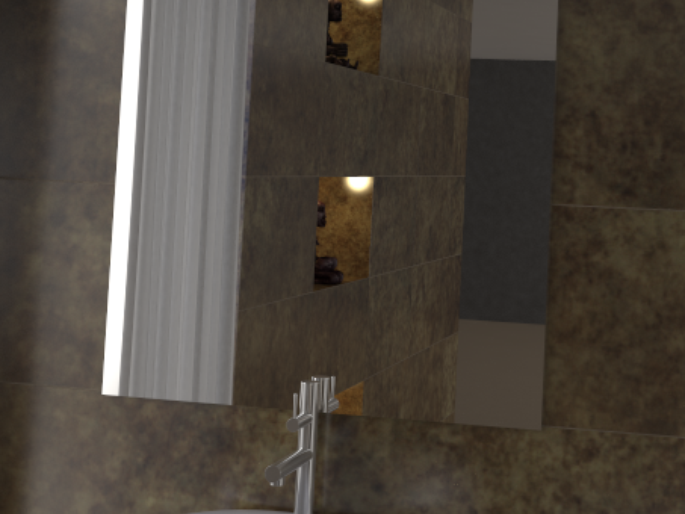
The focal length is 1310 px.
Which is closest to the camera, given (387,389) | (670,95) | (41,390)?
(670,95)

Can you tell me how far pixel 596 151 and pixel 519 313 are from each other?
0.96ft

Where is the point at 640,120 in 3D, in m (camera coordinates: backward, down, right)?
(-2.07, -0.22, 0.48)

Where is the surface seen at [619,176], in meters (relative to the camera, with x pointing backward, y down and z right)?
(-2.08, -0.13, 0.45)

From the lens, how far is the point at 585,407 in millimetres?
2125

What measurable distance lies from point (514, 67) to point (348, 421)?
65 cm

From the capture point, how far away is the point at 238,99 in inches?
89.5

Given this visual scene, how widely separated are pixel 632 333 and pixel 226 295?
2.27 feet

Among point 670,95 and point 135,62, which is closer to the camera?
point 670,95

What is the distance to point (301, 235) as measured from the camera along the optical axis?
88.6 inches

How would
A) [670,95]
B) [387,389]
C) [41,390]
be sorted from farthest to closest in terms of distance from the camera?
[41,390] > [387,389] > [670,95]

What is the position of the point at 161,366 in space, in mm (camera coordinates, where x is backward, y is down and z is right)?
(-2342, 180, -304)

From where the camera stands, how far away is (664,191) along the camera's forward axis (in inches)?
81.2

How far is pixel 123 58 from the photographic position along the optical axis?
7.69ft

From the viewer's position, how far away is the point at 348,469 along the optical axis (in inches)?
88.8

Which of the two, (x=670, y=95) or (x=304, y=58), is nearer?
(x=670, y=95)

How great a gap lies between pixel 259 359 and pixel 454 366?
34cm

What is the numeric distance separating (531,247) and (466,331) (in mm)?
176

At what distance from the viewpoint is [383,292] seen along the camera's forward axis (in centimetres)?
221

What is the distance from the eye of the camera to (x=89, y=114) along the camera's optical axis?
2.37 metres

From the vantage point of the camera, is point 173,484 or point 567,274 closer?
point 567,274

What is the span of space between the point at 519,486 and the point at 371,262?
0.43 meters

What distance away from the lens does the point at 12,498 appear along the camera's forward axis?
2.45 m
